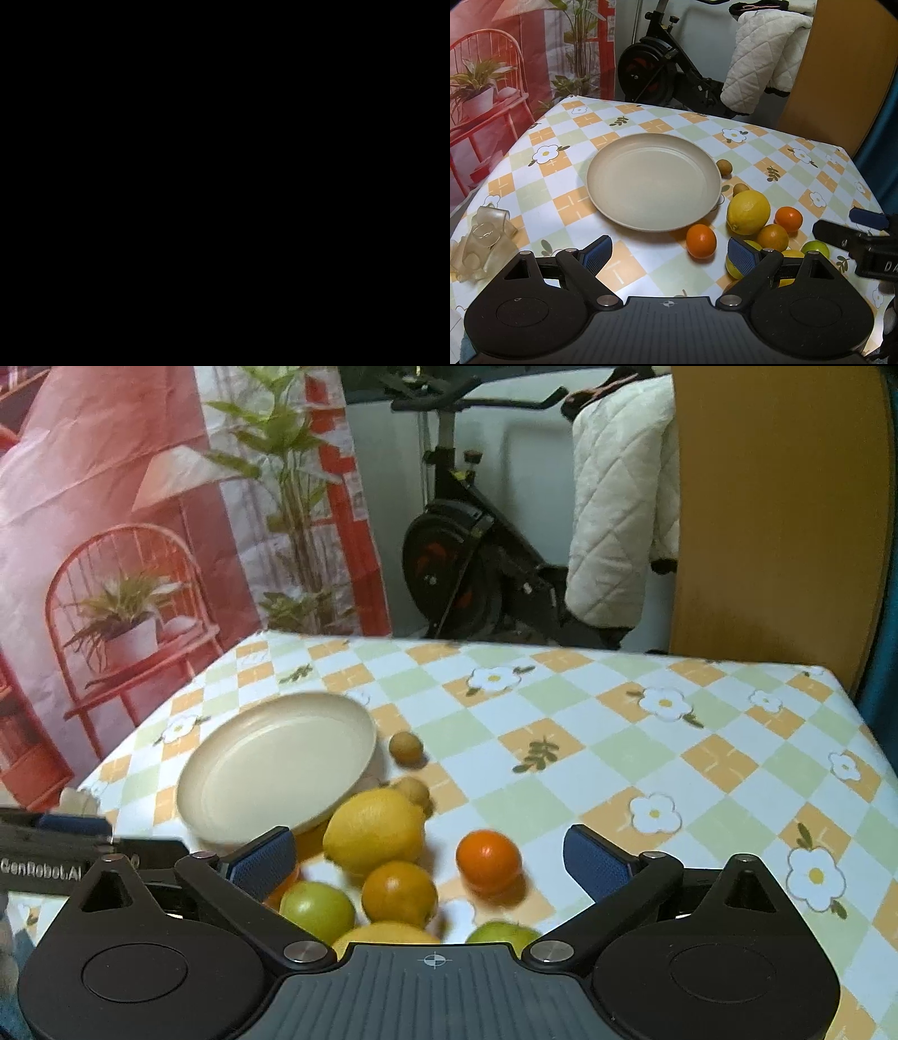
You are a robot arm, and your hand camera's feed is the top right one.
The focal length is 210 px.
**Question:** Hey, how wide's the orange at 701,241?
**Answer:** 0.036 m

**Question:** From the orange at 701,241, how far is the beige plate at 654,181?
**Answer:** 0.126 m

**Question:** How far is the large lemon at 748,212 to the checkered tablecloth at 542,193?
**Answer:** 0.294 m

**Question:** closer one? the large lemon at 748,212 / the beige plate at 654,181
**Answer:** The large lemon

